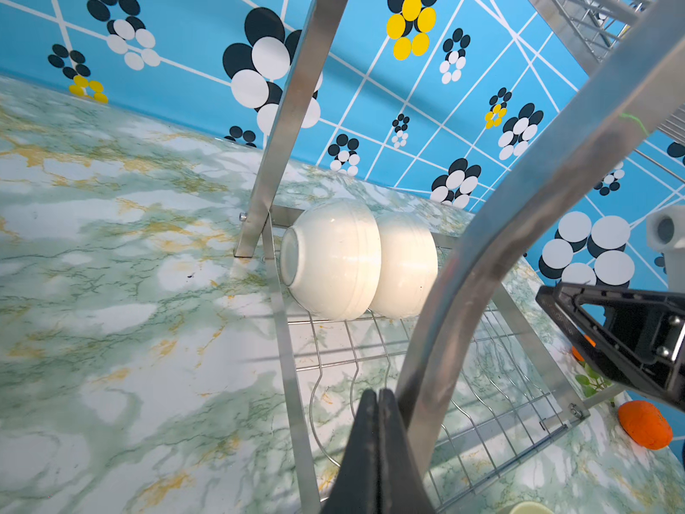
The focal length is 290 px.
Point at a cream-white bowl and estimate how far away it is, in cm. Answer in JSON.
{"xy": [331, 243], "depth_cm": 25.2}
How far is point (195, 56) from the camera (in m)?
0.419
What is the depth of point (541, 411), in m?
0.435
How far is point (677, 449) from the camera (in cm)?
58.1
